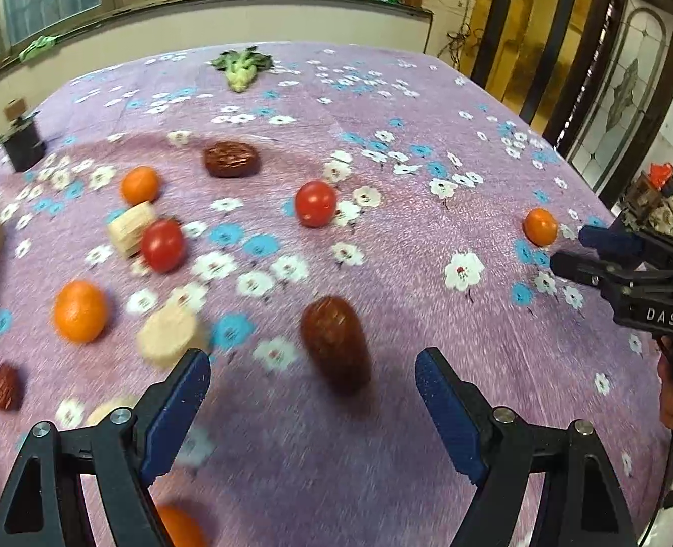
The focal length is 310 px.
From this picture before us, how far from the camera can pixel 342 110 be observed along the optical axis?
0.33 metres

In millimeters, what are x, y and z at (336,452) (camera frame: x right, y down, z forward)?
(1, 83, 126)

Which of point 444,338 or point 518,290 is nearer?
point 444,338

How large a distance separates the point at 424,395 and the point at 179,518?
121mm

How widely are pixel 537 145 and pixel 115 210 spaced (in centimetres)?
53.5

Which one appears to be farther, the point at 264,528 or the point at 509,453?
the point at 264,528

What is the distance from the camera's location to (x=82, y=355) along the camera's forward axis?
0.13 metres

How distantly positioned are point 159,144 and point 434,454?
0.31 metres

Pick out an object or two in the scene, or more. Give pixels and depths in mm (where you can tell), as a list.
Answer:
- large brown date [335, 343]: 136 mm
- small date [7, 387]
- purple flowered cloth [403, 104]: 366 mm
- pale chunk [170, 336]: 126 mm
- green vegetable [241, 67]: 349 mm

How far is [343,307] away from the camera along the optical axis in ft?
0.48

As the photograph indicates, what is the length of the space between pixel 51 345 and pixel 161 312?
0.301 feet

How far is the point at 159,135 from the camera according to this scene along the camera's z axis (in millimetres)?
230

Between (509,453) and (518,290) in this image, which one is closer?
(509,453)

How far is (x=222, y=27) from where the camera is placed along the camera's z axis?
2.848ft

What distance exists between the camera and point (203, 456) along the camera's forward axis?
0.377ft

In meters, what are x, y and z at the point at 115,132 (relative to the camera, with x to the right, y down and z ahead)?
(-0.253, -0.165, 0.266)

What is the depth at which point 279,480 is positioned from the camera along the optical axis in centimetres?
11.5

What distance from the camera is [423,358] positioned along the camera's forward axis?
111 mm
